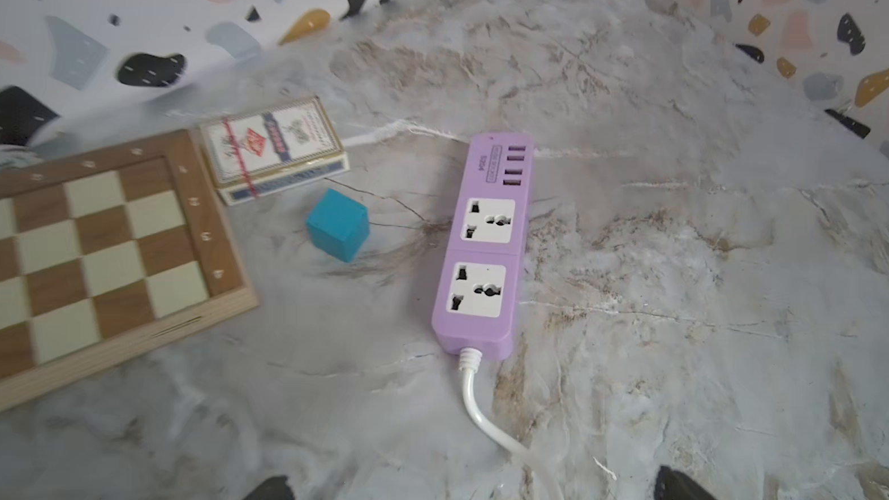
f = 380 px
- How far back from the lens is the lilac power strip near [483, 258] in millimeters? A rough figure will do. Say it as you would aloud.
- Two hundred forty-seven millimetres.
- Determine whether the gripper is lined up with the lilac power strip near [483, 258] to a tolerance of 28 millimetres.
- Yes.
